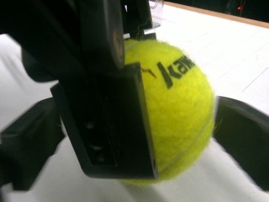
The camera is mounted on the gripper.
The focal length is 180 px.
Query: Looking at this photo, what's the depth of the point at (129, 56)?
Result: Estimated at 7.1 cm.
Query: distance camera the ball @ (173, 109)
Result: About 7.2 cm from the camera.
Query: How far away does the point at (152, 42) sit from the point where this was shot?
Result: About 8.2 cm.
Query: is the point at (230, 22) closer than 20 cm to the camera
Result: No.
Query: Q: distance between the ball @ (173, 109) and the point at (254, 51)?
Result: About 28.4 cm, straight-line.
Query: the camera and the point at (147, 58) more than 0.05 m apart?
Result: Yes.
